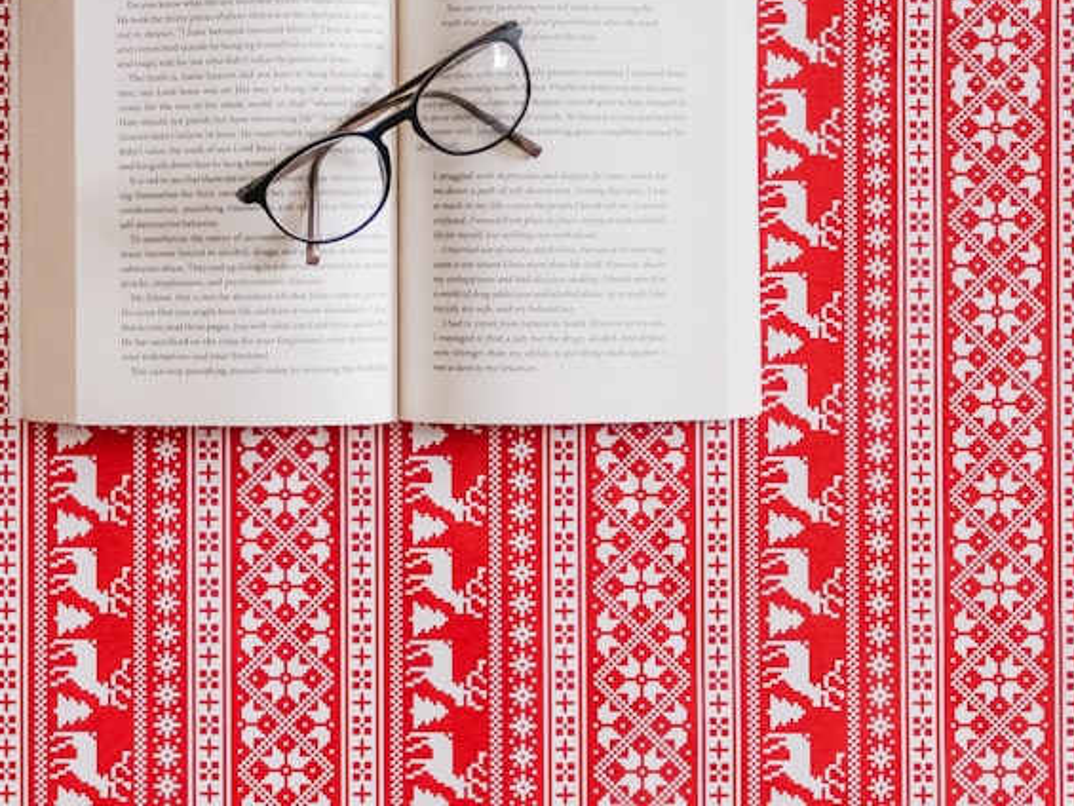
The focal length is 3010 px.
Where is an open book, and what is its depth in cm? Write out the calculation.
Location: (455, 238)
Endpoints: (21, 141), (751, 147)
Size in the image = √((751 − 21)² + (147 − 141)²) = 730 px
Actual size ≈ 28.0 cm
Depth = focal length × actual size / size in the image = 3010 × 28.0 / 730 = 115.5 cm
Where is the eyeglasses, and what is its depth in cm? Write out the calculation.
Location: (358, 147)
Endpoints: (270, 219), (525, 59)
Size in the image = √((525 − 270)² + (219 − 59)²) = 301 px
Actual size ≈ 11.5 cm
Depth = focal length × actual size / size in the image = 3010 × 11.5 / 301 = 115.0 cm
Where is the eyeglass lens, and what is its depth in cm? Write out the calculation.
Location: (329, 189)
Endpoints: (276, 219), (383, 156)
Size in the image = √((383 − 276)² + (219 − 156)²) = 124 px
Actual size ≈ 4.7 cm
Depth = focal length × actual size / size in the image = 3010 × 4.7 / 124 = 114.1 cm
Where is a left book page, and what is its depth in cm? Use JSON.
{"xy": [191, 122], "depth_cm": 115.1}
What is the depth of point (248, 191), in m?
1.14
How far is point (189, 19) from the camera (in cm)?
115.1
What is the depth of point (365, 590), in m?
1.17
